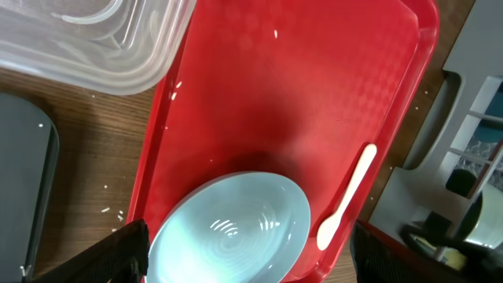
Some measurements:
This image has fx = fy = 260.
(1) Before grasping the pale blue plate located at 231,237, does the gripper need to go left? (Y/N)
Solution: Y.
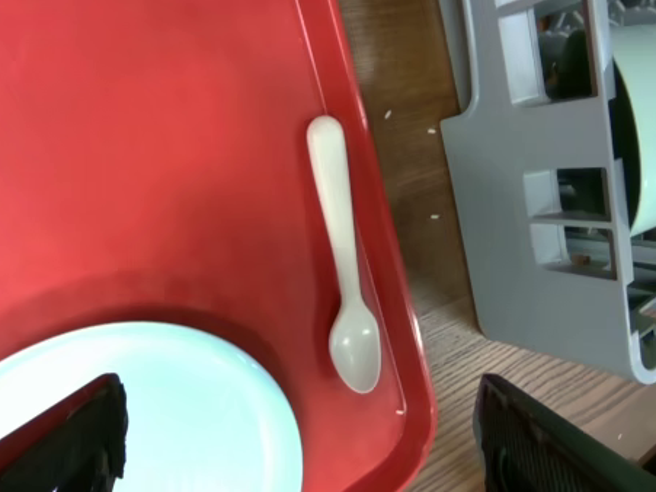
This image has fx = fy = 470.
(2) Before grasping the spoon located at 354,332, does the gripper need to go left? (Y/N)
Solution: N.
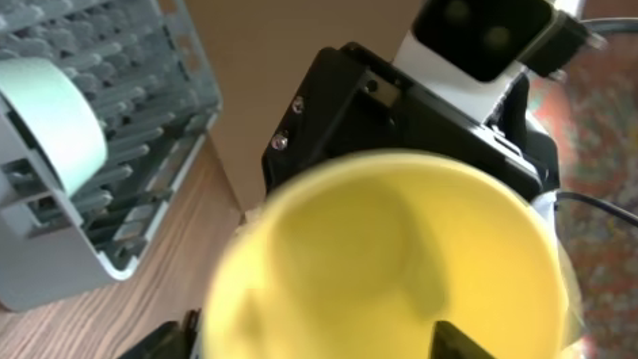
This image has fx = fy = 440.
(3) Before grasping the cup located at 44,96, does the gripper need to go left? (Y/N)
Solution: Y.
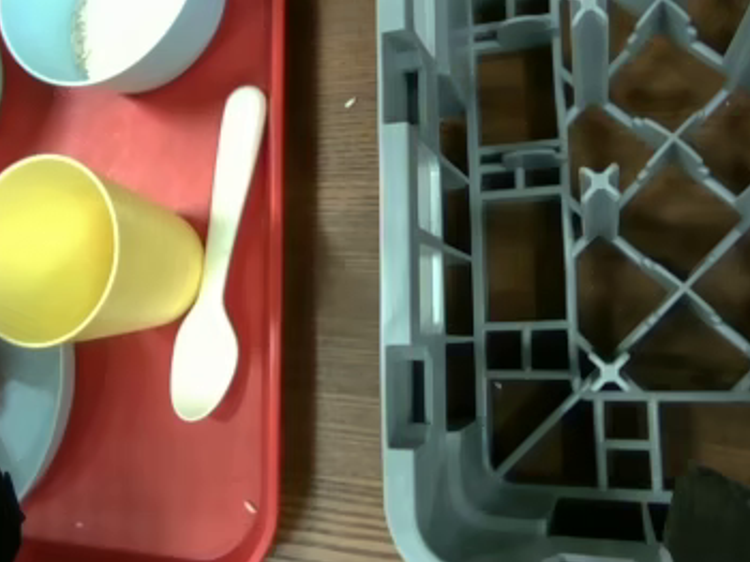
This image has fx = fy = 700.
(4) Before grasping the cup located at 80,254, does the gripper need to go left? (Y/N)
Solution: Y.
